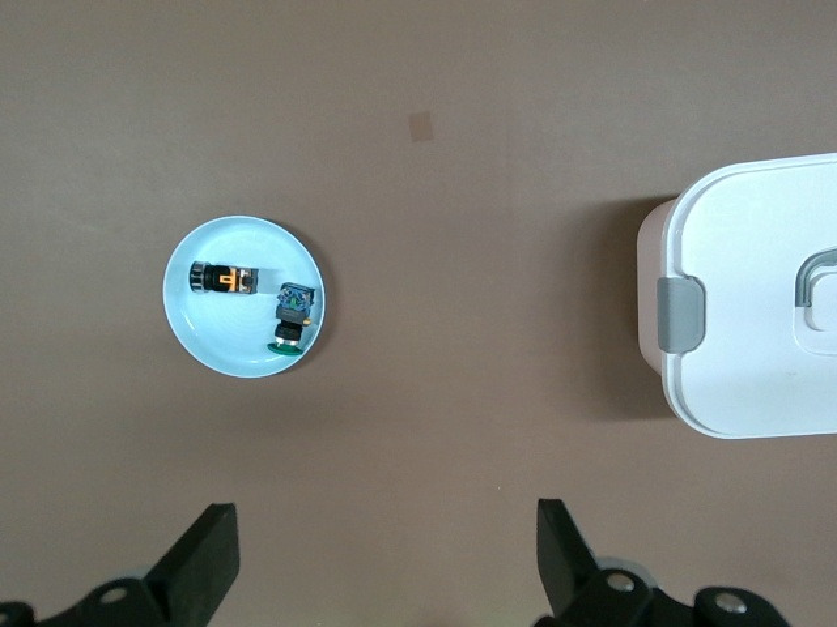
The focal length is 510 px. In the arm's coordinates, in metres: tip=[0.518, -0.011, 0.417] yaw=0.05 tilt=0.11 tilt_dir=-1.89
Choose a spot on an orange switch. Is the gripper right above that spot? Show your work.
Orange switch: at (225, 280)
Going straight down, the gripper lands at: (428, 302)
Offset right in the image ≈ -0.219 m
Offset up in the image ≈ 0.033 m
Image right, in the arm's axes = (cos(yaw), sin(yaw)) = (cos(0.05), sin(0.05)) = (0.999, 0.050)
Image up, in the arm's axes = (-sin(yaw), cos(yaw)) = (-0.050, 0.999)
Move = offset right × image right + offset up × image up = -0.219 × (0.999, 0.050) + 0.033 × (-0.050, 0.999) = (-0.220, 0.022) m
Target = tip + move = (0.518, -0.011) + (-0.220, 0.022) = (0.298, 0.011) m
Distance to move = √((-0.220)² + 0.022²) = 0.221 m
Lined up (within 0.02 m)? 0.221 ≥ 0.02, so no
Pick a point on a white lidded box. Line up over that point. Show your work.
White lidded box: at (759, 315)
Going straight down, the gripper lands at: (428, 302)
Offset right in the image ≈ 0.276 m
Offset up in the image ≈ 0.010 m (as if seen from straight overhead; perspective puts the point's pixel below the landing spot)
Image right, in the arm's axes = (cos(yaw), sin(yaw)) = (cos(0.05), sin(0.05)) = (0.999, 0.050)
Image up, in the arm's axes = (-sin(yaw), cos(yaw)) = (-0.050, 0.999)
Move = offset right × image right + offset up × image up = 0.276 × (0.999, 0.050) + 0.010 × (-0.050, 0.999) = (0.275, 0.024) m
Target = tip + move = (0.518, -0.011) + (0.275, 0.024) = (0.793, 0.013) m
Distance to move = √(0.275² + 0.024²) = 0.276 m
Already lined up (within 0.02 m)? 0.276 ≥ 0.02, so no
